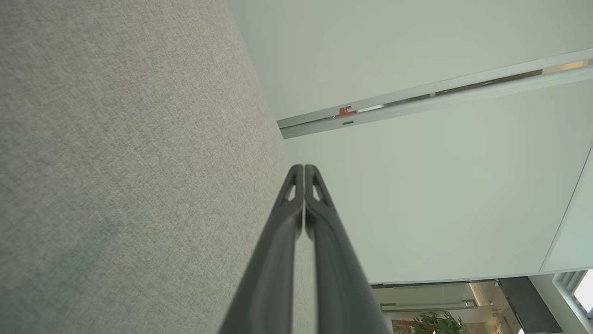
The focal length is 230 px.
Is pixel (169, 118) nearer to the point the photo was taken from than pixel (293, 51)?
a. Yes
b. No

a

Is pixel (504, 173) nearer to the point the photo was taken from than pixel (535, 104)?
a. No
b. Yes

a

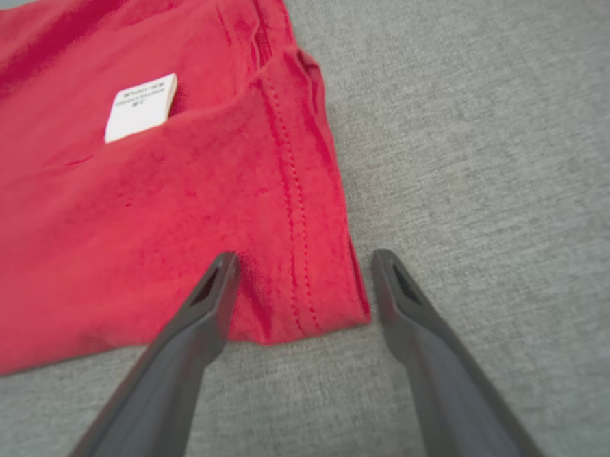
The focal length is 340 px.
Is pixel (579, 183) nearer to the point the photo was taken from than pixel (420, 343)?
a. Yes
b. No

b

Is pixel (255, 15) nearer to the point the photo was taken from than pixel (378, 205)?
a. Yes
b. No

b

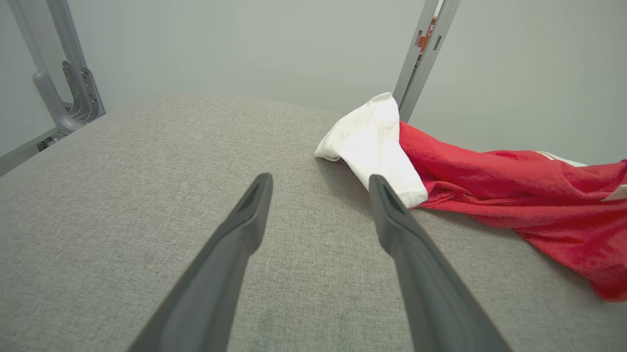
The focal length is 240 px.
Is pixel (398, 246) nearer to the point the photo was taken from than pixel (132, 227)?
a. No
b. Yes

b

Is pixel (221, 175) nearer to the point the photo was taken from than pixel (520, 124)?
a. Yes
b. No

a

